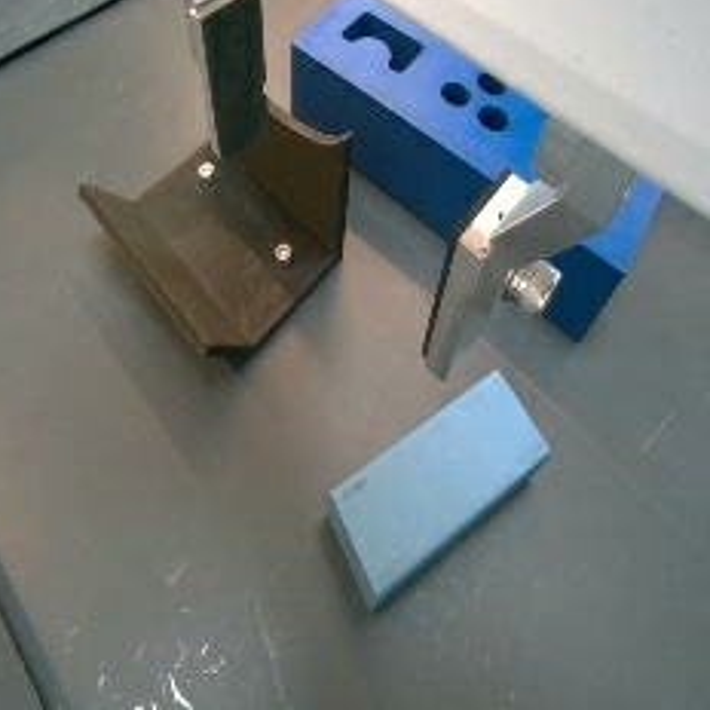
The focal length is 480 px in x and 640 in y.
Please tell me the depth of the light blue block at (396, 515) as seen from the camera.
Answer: About 0.210m.
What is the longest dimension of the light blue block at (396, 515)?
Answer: Roughly 0.101m at its longest.
